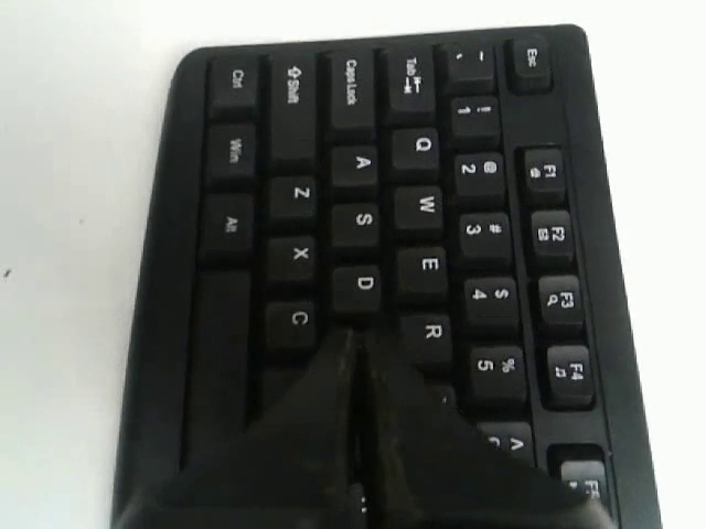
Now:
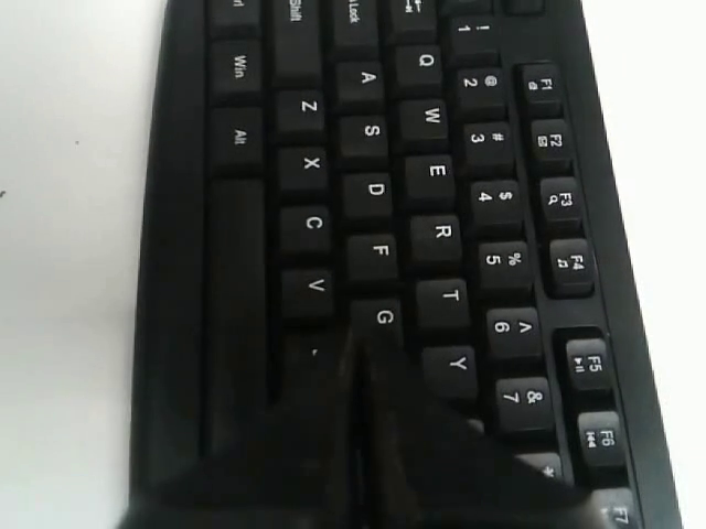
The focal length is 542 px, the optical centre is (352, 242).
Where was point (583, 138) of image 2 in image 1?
[589, 230]
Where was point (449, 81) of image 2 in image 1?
[446, 164]
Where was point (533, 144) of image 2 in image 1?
[533, 238]
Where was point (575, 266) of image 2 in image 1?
[574, 375]
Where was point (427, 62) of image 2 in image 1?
[424, 146]
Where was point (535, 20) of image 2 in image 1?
[542, 99]
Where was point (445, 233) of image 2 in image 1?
[434, 332]
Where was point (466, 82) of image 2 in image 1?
[463, 168]
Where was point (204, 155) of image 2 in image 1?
[196, 242]
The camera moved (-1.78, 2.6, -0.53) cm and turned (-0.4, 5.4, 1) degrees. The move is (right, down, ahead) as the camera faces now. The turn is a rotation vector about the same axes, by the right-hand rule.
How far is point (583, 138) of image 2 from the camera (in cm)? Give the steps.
Same point in image 1: (589, 230)
Lens distortion: small
Corrected for the turn = (589, 230) rotated by (0.4, -5.4, -1) degrees = (530, 223)
Shift in y = 223 − 138 = 85 px
Pixels from centre = 223 − 242 = -19 px
Depth = (focal length × move down − pixels from centre × move ahead) ÷ shift = (542 × 2.6 − (-19) × (-0.53)) ÷ 85 = (1409.2 − 10.07) ÷ 85 = 1399.13 ÷ 85 = 16.5 cm
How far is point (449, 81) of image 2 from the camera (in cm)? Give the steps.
Same point in image 1: (446, 164)
Lens distortion: small
Corrected for the turn = (446, 164) rotated by (0.4, -5.4, -1) degrees = (393, 160)
Shift in y = 160 − 81 = 79 px
Pixels from centre = 160 − 242 = -82 px
Depth = (focal length × move down − pixels from centre × move ahead) ÷ shift = (542 × 2.6 − (-82) × (-0.53)) ÷ 79 = (1409.2 − 43.46) ÷ 79 = 1365.74 ÷ 79 = 17.3 cm
